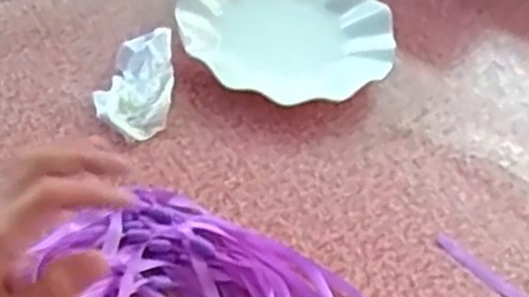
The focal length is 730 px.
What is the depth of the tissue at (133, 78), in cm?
58.0
